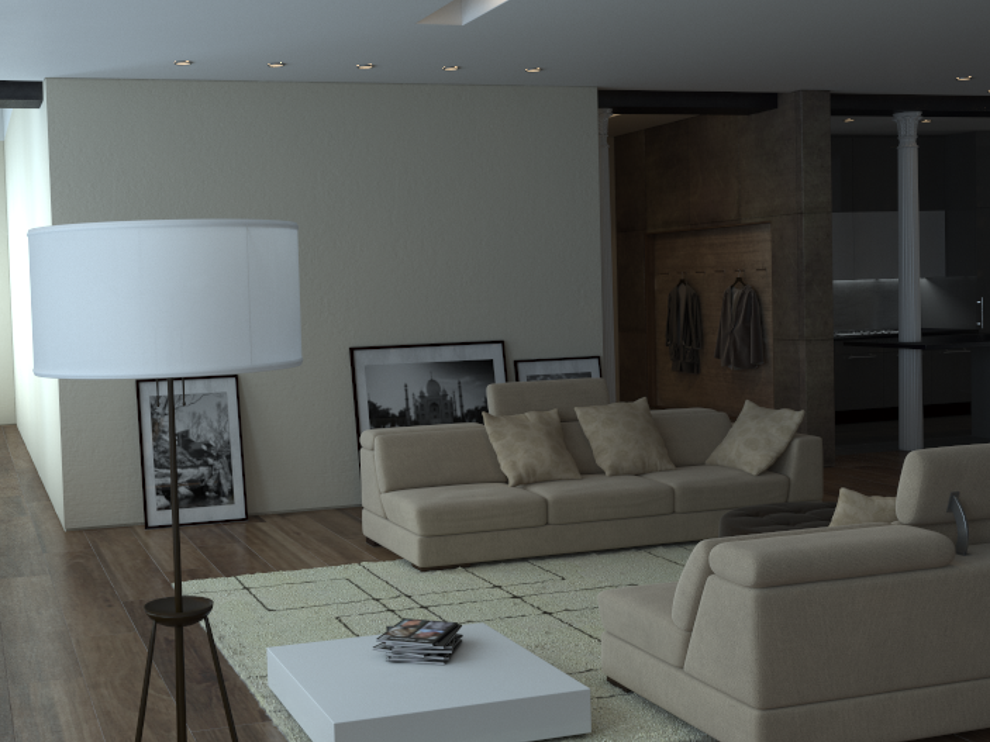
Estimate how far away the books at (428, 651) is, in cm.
467.5
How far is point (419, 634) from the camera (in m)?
4.676
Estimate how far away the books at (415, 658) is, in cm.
468.3
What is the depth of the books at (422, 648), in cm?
468.2
